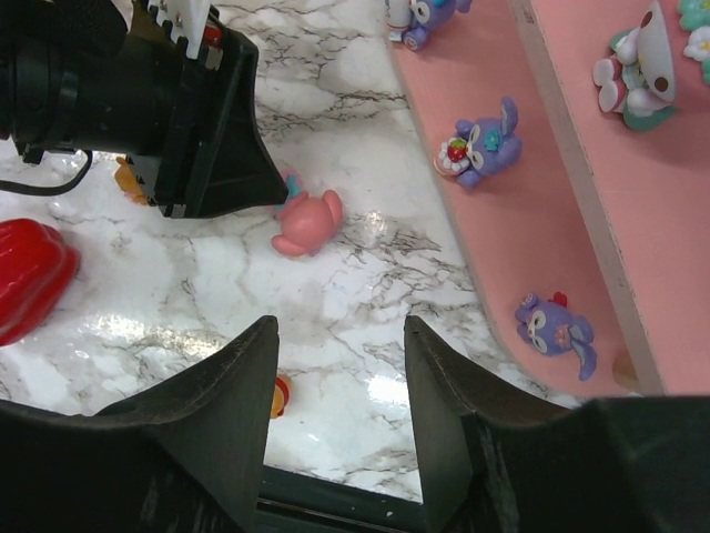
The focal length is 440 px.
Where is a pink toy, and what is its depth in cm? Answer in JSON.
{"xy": [312, 221], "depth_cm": 31.4}
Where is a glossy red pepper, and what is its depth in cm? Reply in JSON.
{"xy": [38, 263], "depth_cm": 28.8}
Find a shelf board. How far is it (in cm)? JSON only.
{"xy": [641, 183], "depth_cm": 16.3}
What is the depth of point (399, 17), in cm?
29.6
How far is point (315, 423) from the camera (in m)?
0.353
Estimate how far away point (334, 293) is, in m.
0.351
